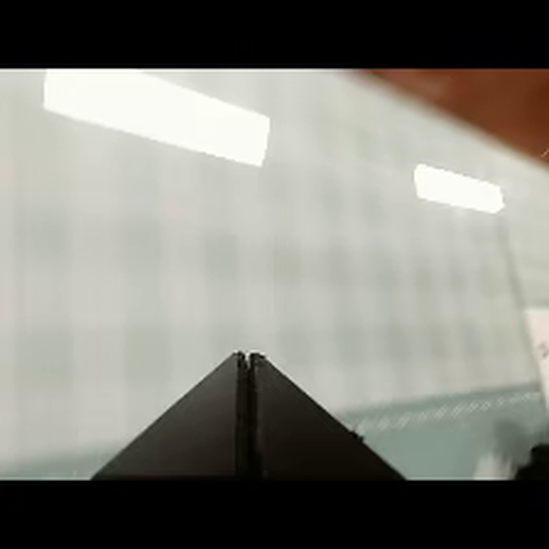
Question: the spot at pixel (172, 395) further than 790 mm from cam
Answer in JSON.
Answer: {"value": false}

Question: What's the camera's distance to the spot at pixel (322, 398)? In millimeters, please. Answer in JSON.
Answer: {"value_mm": 502}

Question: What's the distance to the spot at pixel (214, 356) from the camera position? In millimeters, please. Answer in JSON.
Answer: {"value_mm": 455}

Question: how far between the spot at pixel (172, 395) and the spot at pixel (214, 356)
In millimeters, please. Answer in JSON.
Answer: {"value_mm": 50}

